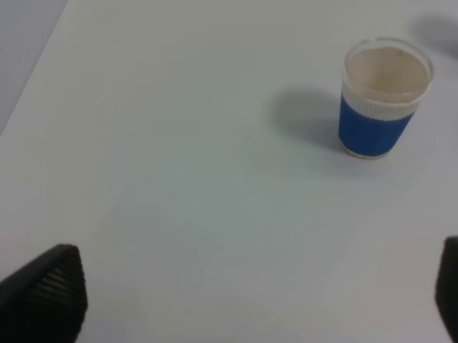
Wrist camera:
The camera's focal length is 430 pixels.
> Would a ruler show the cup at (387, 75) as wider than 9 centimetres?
No
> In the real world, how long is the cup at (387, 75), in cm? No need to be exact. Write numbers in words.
Twelve centimetres
